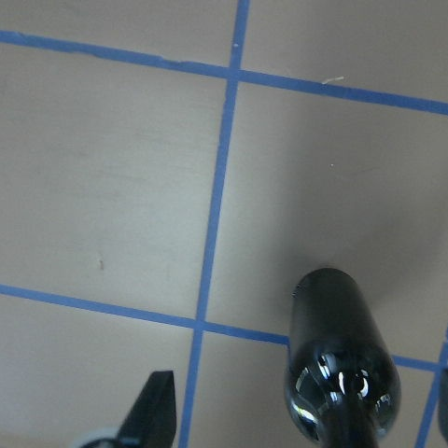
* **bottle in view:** Yep
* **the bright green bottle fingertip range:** Not in view
